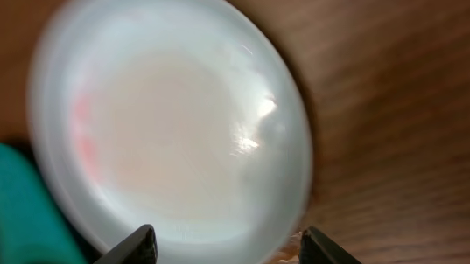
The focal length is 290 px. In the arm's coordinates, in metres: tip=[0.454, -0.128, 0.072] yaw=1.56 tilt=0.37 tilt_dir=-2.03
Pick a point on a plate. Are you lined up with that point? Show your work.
Plate: at (171, 137)
Spot straight below the gripper: (271, 164)
Error right in the picture ~ -0.062 m
Error up in the picture ~ 0.010 m
Picture right, in the arm's axes = (cos(yaw), sin(yaw)) = (cos(1.56), sin(1.56)) = (0.011, 1.000)
Picture up, in the arm's axes = (-sin(yaw), cos(yaw)) = (-1.000, 0.011)
Move = error right * picture right + error up * picture up = -0.062 * (0.011, 1.000) + 0.010 * (-1.000, 0.011) = (-0.011, -0.062) m
Goal = tip + move = (0.454, -0.128) + (-0.011, -0.062) = (0.443, -0.190) m
Length of the move = sqrt((-0.011)**2 + (-0.062)**2) = 0.063 m
Lined up (within 0.02 m)? 0.063 >= 0.02, so no
